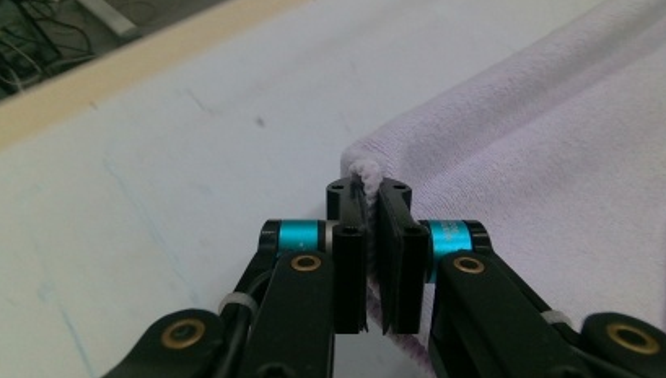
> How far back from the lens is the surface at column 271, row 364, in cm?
4.9
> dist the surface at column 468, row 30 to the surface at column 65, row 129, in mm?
304
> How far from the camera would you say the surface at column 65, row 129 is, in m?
0.235
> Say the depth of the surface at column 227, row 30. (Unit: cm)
29.6
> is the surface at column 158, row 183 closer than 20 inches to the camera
yes
